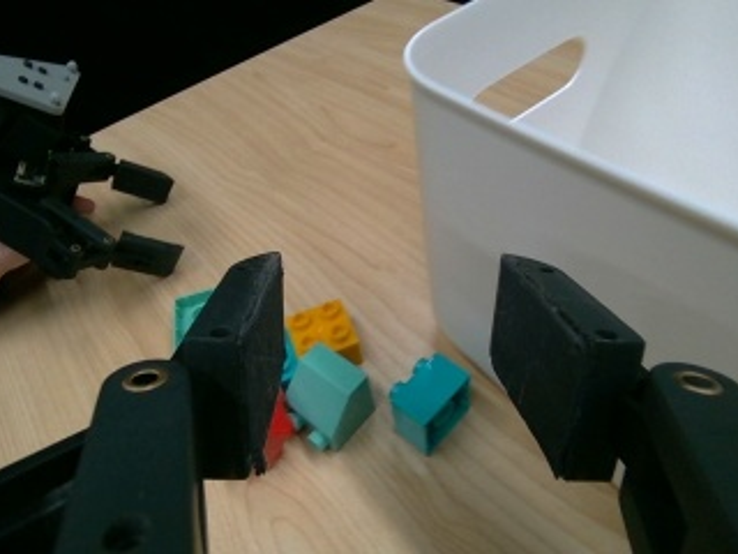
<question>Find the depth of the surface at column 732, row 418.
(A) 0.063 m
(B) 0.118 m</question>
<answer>(A) 0.063 m</answer>
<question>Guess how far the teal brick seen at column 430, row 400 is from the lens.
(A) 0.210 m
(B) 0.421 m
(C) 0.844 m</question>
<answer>(A) 0.210 m</answer>
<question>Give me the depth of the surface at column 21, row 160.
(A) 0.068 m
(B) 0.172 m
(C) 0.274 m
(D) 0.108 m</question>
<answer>(C) 0.274 m</answer>
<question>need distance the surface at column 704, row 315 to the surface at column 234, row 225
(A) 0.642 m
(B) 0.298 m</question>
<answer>(B) 0.298 m</answer>
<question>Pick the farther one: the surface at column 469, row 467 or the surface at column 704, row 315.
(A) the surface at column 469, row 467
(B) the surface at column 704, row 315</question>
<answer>(A) the surface at column 469, row 467</answer>
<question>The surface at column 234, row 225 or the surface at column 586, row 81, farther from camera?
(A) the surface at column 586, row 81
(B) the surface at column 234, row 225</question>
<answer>(B) the surface at column 234, row 225</answer>
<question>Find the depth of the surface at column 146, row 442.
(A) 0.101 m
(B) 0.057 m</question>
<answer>(B) 0.057 m</answer>
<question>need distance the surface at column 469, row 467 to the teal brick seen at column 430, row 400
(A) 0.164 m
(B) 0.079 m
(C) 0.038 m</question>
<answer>(C) 0.038 m</answer>
